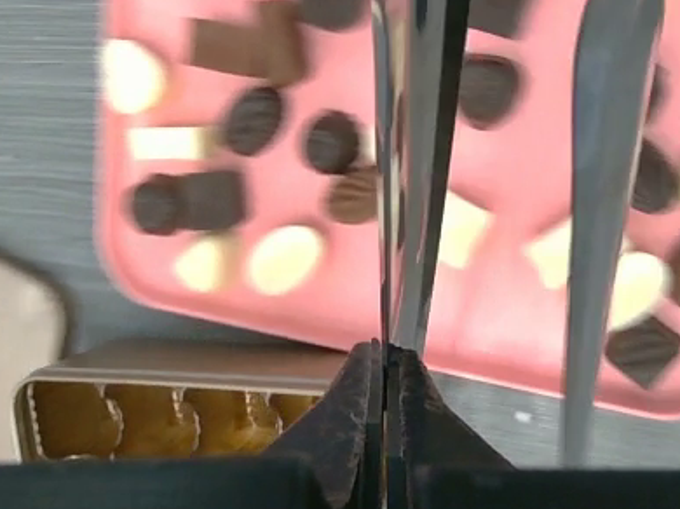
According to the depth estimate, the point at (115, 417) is 34 centimeters from the camera.
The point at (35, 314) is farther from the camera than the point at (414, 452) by 31 centimeters.
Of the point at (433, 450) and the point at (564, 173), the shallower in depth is the point at (433, 450).
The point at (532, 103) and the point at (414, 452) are 22 centimeters apart.
